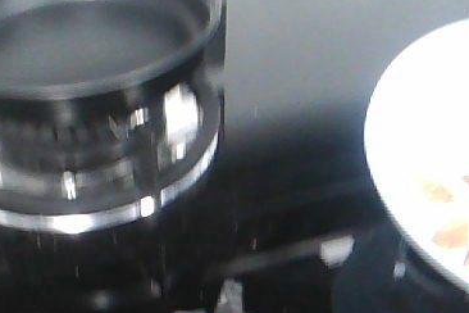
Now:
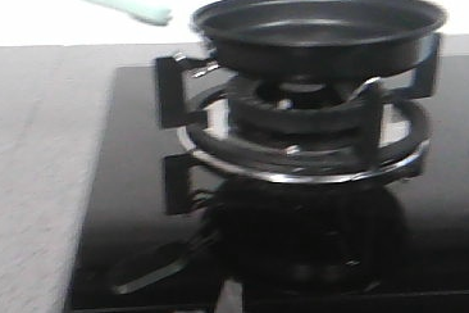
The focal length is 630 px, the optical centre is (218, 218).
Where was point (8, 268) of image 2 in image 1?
out of view
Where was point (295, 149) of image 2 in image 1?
[73, 179]
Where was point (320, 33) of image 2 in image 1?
[86, 13]
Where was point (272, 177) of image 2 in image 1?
[51, 223]
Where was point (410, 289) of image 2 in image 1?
out of view
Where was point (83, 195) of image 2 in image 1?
out of view
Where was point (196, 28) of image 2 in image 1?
out of view
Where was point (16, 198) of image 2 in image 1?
out of view
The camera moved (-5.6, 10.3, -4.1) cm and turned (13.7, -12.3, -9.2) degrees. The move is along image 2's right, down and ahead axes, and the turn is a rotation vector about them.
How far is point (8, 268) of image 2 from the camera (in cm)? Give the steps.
Match in image 1: out of view, so can't triangulate
Estimated depth: about 32.5 cm
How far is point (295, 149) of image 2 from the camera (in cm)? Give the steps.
Match in image 1: (73, 179)
Lens distortion: small
Without the rotation = (73, 179) rotated by (-13.7, 12.3, 9.2) degrees = (206, 318)
Parallax in y = 318 - 149 = 169 px
Pixels from centre = 318 - 218 = 100 px
Depth = (focal length * move down - pixels from centre * move ahead) / parallax = (630 * 10.3 - 100 * (-4.1)) / 169 = (6489 - (-410)) / 169 = 6899 / 169 = 40.8 cm
